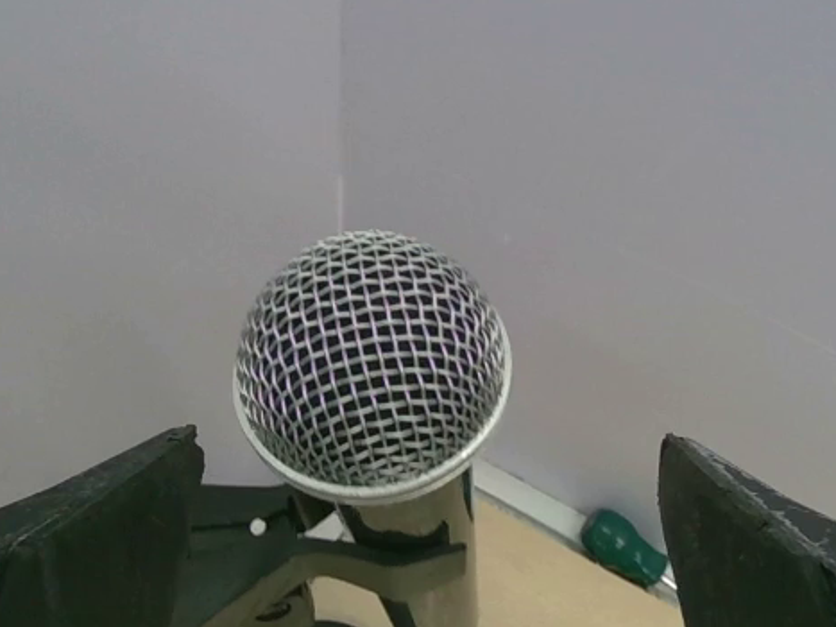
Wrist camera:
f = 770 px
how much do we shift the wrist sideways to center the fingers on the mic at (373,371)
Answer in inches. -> 0.4 in left
